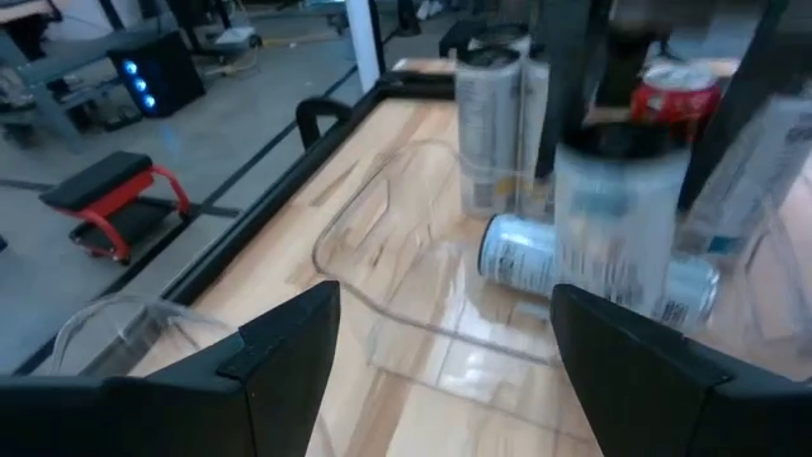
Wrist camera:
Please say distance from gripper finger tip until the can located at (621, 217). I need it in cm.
11.0 cm
